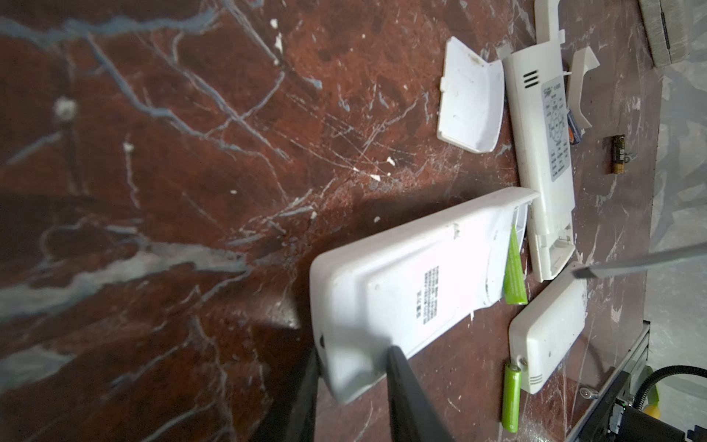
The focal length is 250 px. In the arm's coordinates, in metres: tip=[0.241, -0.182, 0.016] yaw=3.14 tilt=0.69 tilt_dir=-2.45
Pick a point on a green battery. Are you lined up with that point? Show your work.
Green battery: at (512, 375)
Going straight down, the gripper lands at: (350, 363)
Error right in the image ≈ 0.142 m
Error up in the image ≈ -0.057 m
Image right, in the arm's axes = (cos(yaw), sin(yaw)) = (cos(3.14), sin(3.14)) = (-1.000, 0.002)
Image up, in the arm's axes = (-sin(yaw), cos(yaw)) = (-0.002, -1.000)
Move = error right × image right + error up × image up = 0.142 × (-1.000, 0.002) + (-0.057) × (-0.002, -1.000) = (-0.142, 0.057) m
Target = tip + move = (0.241, -0.182) + (-0.142, 0.057) = (0.099, -0.125) m
Distance to move = √((-0.142)² + 0.057²) = 0.153 m
Lined up (within 0.02 m)? 0.153 ≥ 0.02, so no
